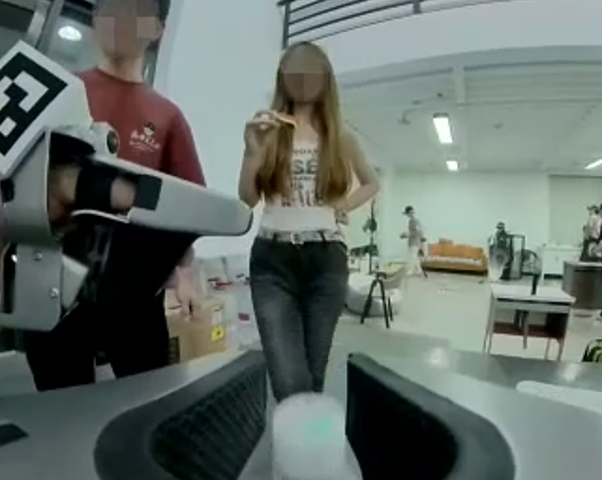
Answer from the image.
camera-to-spot at pixel (389, 14) distance = 2.15 meters
measured distance the spot at pixel (216, 21) to the spot at pixel (167, 85) = 0.88 meters
deeper of the spot at pixel (126, 29) and the spot at pixel (216, 21) = The spot at pixel (216, 21)
the spot at pixel (449, 351) or the spot at pixel (291, 81) farther away = The spot at pixel (449, 351)
the spot at pixel (205, 36) z distance from camera = 2.08 meters
